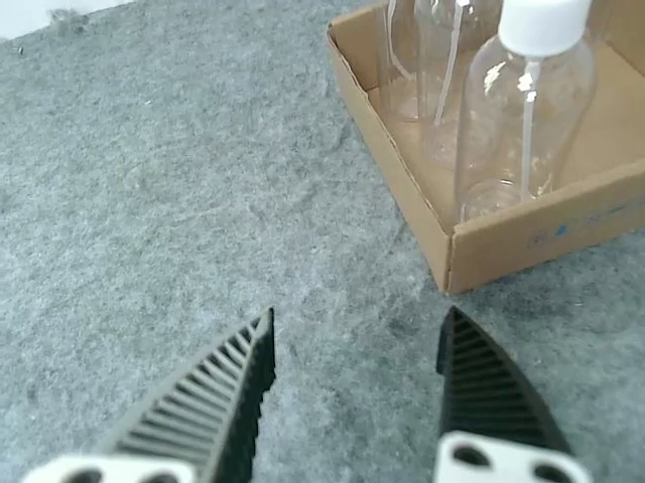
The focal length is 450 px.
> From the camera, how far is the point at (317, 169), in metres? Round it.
0.23 metres
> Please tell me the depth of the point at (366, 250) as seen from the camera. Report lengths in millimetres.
204 millimetres
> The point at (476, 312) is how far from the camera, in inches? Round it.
7 inches
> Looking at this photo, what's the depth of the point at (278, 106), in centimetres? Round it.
25 centimetres
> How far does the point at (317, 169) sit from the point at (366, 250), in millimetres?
52 millimetres
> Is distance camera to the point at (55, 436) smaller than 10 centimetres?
nope
